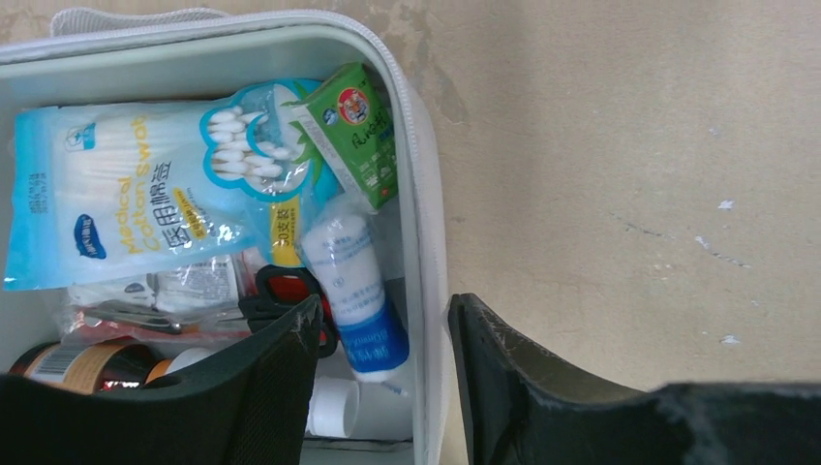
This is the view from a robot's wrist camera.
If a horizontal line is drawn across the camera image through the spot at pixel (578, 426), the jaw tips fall above it.
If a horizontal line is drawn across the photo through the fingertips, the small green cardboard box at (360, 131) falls above it.
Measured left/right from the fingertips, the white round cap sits 1.3 inches left.
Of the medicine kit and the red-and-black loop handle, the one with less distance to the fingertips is the medicine kit.
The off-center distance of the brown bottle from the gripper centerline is 7.4 inches left.
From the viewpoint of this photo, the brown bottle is 9.0 inches away.
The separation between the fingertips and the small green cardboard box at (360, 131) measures 3.0 inches.
